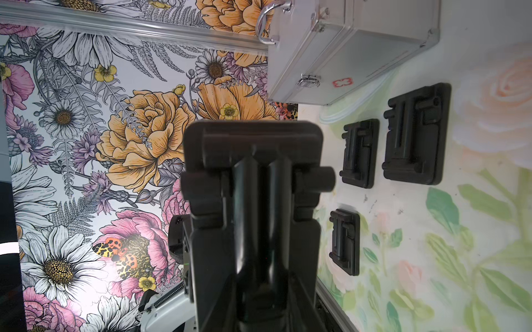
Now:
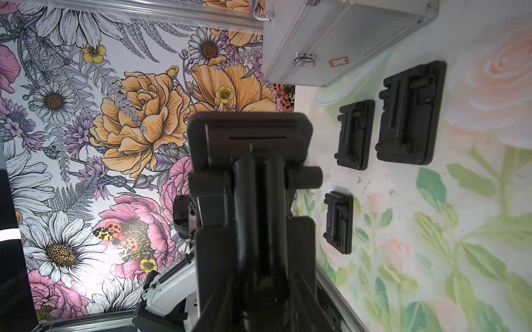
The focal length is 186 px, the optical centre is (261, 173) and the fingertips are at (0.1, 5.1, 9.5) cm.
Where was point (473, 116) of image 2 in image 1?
[482, 137]
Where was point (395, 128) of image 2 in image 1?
[402, 147]
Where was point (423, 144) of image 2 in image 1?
[432, 164]
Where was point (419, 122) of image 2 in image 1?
[426, 142]
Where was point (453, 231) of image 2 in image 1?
[468, 255]
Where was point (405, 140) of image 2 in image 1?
[413, 160]
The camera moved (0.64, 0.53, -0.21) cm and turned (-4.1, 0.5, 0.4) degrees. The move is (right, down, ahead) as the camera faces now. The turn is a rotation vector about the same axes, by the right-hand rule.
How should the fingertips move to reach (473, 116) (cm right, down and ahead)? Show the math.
Same point in image 1: (482, 137)
Lens distortion: small
With the camera's turn undone = (482, 137) rotated by (4.1, -0.5, -0.4) degrees = (481, 122)
Disparity in x = 481 - 473 = 8 px, too small to triangulate
Estimated depth ~ 19.2 cm
Right of the camera ~ 21.9 cm
Down from the camera ~ -5.5 cm
From the fingertips = (right, down, depth) - fingertips = (21.9, -5.5, 19.2) - (0.1, 5.1, 9.5) = (21.8, -10.6, 9.7) cm
Between the fingers? no
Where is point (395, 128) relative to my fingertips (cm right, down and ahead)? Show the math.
Same point in image 1: (402, 147)
Lens distortion: small
With the camera's turn undone = (402, 147) rotated by (4.1, -0.5, -0.4) degrees = (401, 132)
Disparity in x = 401 - 395 = 6 px, too small to triangulate
Estimated depth ~ 24.9 cm
Right of the camera ~ 18.0 cm
Down from the camera ~ -5.6 cm
From the fingertips = (right, down, depth) - fingertips = (18.0, -5.6, 24.9) - (0.1, 5.1, 9.5) = (17.9, -10.7, 15.4) cm
Between the fingers? no
